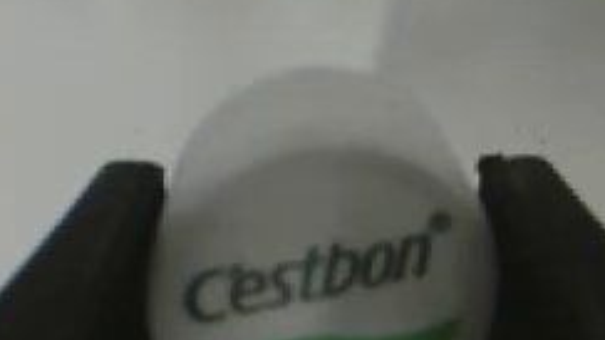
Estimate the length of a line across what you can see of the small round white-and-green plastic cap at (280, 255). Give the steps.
Physical size ≈ 2.8 cm
Edge pixels: (161, 235), (493, 291)
Apparent size = √((493 − 161)² + (291 − 235)²) = 337 px
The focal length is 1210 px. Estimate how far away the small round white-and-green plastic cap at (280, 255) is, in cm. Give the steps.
Distance from the camera = focal length × physical size / apparent size = 1210 × 2.8 / 337 = 10.1 cm
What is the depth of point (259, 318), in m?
0.099
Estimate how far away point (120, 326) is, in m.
0.096
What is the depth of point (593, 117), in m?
0.144
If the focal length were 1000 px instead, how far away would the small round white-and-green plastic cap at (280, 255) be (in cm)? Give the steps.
Distance from the camera = focal length × physical size / apparent size = 1000 × 2.8 / 337 = 8.3 cm
